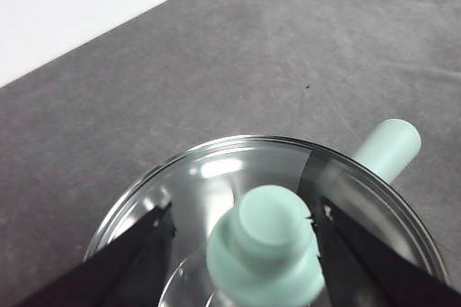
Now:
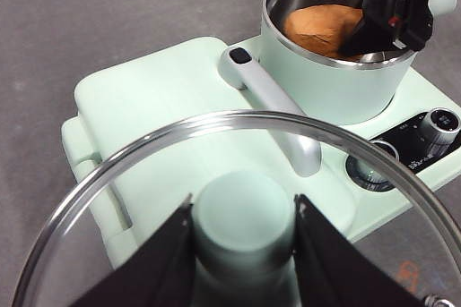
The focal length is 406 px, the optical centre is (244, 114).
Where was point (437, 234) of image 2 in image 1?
moved
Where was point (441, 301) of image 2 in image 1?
moved
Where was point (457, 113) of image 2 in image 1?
out of view
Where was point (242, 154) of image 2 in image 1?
out of view
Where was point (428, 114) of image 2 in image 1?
out of view
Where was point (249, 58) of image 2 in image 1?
out of view
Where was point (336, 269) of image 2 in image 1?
on the gripper
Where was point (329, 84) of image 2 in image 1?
out of view
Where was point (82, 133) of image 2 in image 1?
out of view
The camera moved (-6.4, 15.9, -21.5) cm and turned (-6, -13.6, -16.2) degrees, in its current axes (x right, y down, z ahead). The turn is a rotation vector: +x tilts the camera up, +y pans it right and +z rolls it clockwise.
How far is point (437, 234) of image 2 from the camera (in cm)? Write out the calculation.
Same point in image 1: it moved, so can't triangulate
Estimated depth ≈ 14.9 cm
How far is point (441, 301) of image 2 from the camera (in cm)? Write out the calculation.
Same point in image 1: it moved, so can't triangulate
Estimated depth ≈ 13.3 cm
